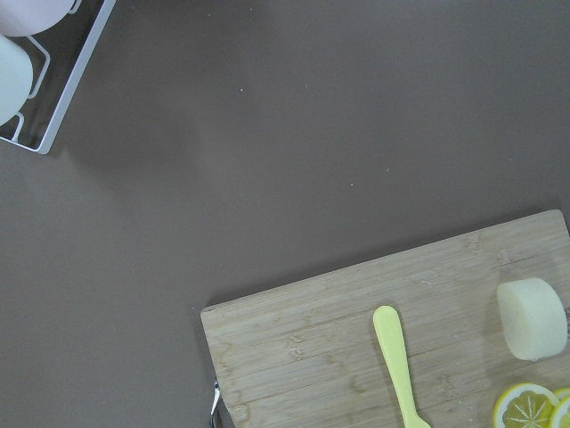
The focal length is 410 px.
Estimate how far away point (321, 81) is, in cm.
38.4
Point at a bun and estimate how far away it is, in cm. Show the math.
Location: (532, 318)
Opposite edges: (526, 279), (541, 359)
Apparent span = sqrt((541 - 526)^2 + (359 - 279)^2) = 81 px
Real span: about 6.3 cm
Distance from the camera = focal length * real span / apparent span = 410 * 6.3 / 81 = 31.9 cm
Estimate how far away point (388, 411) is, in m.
0.353
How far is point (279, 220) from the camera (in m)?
0.376
